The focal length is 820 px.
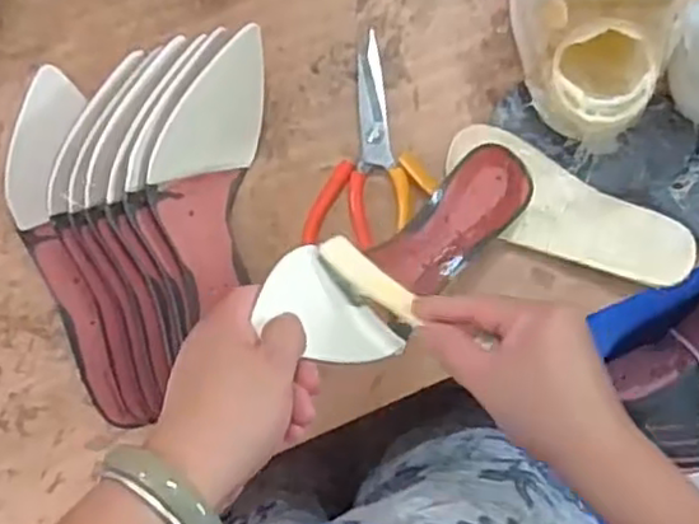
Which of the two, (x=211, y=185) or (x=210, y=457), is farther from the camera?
(x=211, y=185)

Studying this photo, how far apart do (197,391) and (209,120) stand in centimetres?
23.7

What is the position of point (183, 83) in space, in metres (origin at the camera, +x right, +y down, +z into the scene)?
(-0.107, -0.116, 0.535)

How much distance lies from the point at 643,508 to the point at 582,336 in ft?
0.283

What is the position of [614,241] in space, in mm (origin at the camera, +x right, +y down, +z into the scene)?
(187, -15, 571)

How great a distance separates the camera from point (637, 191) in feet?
1.904

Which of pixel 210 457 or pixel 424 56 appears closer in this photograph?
pixel 210 457

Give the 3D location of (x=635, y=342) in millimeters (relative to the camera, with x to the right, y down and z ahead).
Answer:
(277, 78, 781)

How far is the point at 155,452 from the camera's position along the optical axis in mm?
366

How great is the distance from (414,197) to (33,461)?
0.346 meters

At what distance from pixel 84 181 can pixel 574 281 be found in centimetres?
34.9

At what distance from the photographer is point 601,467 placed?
1.300ft

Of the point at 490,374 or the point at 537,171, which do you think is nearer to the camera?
the point at 490,374

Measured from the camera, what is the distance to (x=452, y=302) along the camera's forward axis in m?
0.451

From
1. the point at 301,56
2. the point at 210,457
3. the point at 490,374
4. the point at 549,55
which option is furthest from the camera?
the point at 301,56

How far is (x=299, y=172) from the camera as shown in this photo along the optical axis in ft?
1.987

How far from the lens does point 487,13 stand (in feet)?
1.935

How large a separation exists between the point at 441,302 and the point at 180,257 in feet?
0.652

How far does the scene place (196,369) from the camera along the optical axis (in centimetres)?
39.2

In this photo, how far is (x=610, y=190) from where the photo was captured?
1.904 feet

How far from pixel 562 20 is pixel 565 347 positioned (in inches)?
9.49

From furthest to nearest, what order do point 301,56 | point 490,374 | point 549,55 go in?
point 301,56 > point 549,55 > point 490,374

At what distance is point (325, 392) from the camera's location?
1.936 feet
